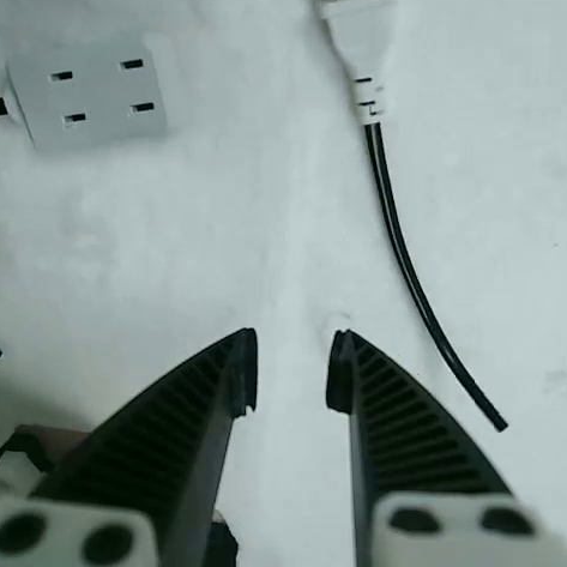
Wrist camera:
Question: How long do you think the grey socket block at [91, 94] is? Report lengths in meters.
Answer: ~0.04 m.

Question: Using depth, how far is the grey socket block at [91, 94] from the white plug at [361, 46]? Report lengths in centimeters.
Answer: ~8 cm.

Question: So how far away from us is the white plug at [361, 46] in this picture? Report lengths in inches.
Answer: ~7 in.

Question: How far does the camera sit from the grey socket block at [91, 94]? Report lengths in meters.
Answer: ~0.16 m.

